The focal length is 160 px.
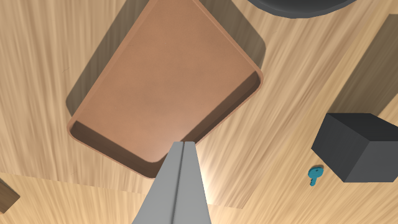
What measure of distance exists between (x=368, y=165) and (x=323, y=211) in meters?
0.193

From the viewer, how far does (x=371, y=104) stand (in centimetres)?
19.9

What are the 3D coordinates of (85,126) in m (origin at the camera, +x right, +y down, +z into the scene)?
(-0.134, 0.017, 0.194)

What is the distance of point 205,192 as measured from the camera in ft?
0.853

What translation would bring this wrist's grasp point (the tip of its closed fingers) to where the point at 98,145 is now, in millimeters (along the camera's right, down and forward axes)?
(-115, 16, 94)

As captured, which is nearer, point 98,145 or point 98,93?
point 98,93

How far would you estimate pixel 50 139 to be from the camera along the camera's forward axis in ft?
0.670

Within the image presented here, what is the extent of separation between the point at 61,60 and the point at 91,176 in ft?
0.538

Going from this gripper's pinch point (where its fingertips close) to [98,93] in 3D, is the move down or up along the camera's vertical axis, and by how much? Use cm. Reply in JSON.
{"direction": "up", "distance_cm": 4.5}

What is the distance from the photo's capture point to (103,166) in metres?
0.227

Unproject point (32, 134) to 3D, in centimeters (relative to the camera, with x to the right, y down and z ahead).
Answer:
(-20.3, 2.8, 20.0)

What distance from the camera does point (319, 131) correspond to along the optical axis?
213 mm

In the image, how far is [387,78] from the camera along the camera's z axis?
184mm

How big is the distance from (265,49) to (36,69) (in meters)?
0.230

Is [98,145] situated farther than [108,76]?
Yes

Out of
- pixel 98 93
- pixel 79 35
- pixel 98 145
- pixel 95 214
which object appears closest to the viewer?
pixel 79 35

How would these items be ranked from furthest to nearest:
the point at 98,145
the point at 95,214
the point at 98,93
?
the point at 95,214 > the point at 98,145 > the point at 98,93

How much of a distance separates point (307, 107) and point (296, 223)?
0.256 m

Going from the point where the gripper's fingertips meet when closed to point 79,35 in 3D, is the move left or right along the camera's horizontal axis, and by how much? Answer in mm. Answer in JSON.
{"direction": "left", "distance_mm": 102}

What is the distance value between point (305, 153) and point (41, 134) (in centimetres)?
34.6

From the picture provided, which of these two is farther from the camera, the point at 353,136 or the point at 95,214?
the point at 95,214

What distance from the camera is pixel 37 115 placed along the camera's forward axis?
7.41 inches

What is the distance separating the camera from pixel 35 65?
163mm

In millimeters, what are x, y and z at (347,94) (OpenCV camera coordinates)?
(174, -21, 192)

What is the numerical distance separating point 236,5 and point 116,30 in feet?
0.363

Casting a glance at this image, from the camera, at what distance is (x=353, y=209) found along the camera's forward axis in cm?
29.9

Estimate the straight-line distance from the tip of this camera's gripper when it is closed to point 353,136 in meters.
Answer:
0.179
